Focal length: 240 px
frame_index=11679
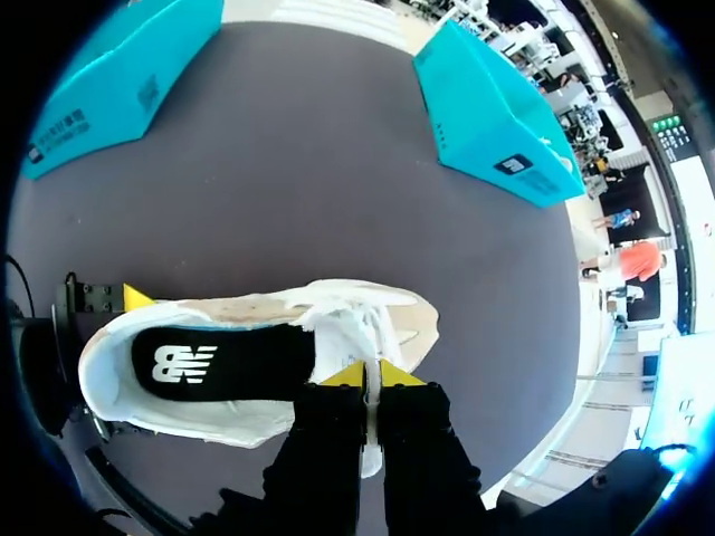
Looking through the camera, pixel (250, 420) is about 126 mm away.
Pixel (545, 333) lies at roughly 411 mm from the camera.
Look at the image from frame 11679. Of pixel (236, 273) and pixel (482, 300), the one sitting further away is pixel (482, 300).
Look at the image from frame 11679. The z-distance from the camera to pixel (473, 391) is 293 mm.
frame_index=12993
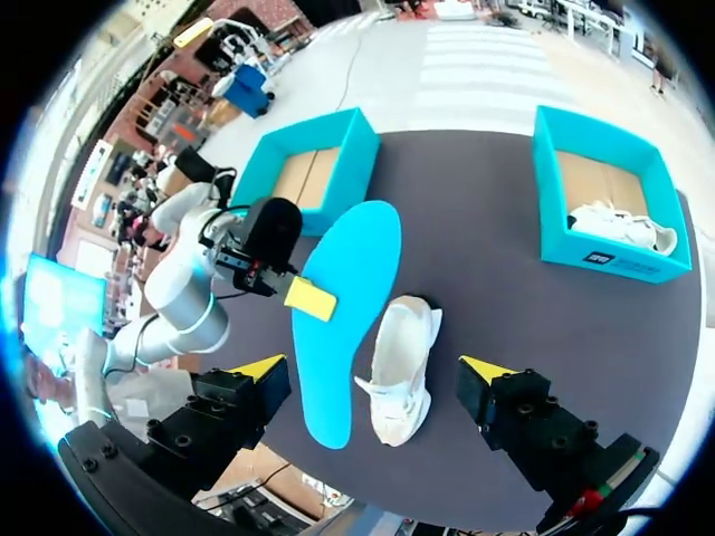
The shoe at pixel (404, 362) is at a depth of 346 mm.
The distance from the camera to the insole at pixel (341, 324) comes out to 186 mm.
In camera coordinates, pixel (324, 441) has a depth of 202 mm.
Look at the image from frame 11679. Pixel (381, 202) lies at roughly 260 mm from the camera.
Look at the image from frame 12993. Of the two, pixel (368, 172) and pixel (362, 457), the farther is pixel (368, 172).
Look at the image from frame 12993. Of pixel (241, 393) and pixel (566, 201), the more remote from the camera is pixel (566, 201).
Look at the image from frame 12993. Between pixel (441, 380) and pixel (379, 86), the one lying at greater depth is pixel (379, 86).
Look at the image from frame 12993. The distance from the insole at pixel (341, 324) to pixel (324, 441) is 142 mm.
